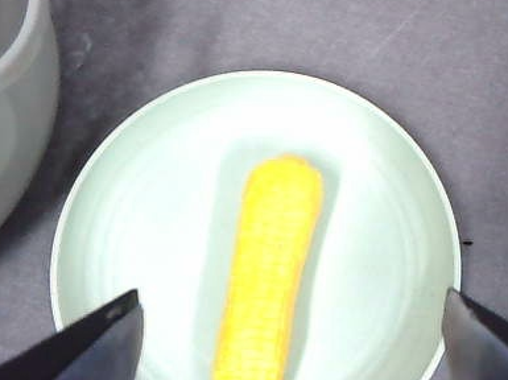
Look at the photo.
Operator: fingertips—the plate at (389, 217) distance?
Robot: The fingertips are 19.2 centimetres from the plate.
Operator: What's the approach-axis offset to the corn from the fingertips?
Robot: Something like 12.5 centimetres.
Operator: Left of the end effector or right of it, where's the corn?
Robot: I'd say left.
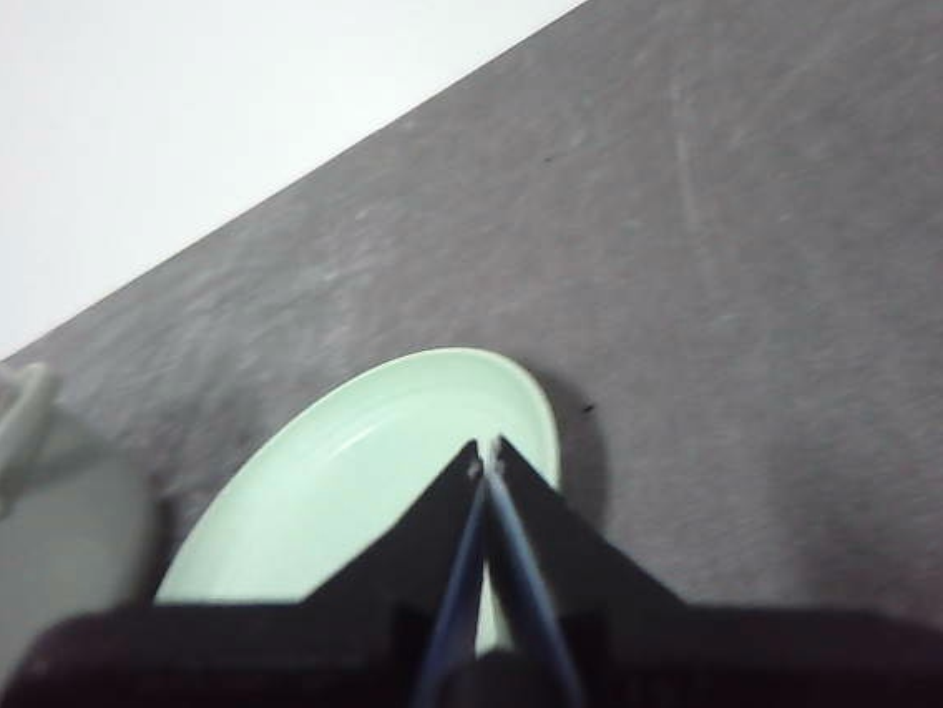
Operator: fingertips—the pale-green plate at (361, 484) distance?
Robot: The fingertips are 23.2 centimetres from the pale-green plate at (361, 484).
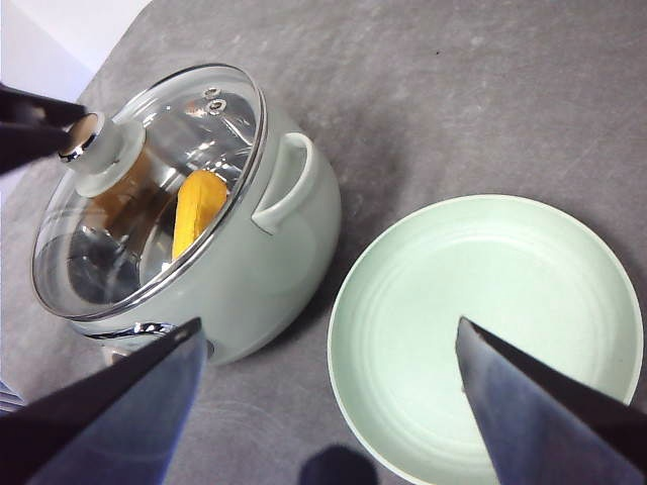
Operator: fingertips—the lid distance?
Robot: The fingertips are 36.7 centimetres from the lid.
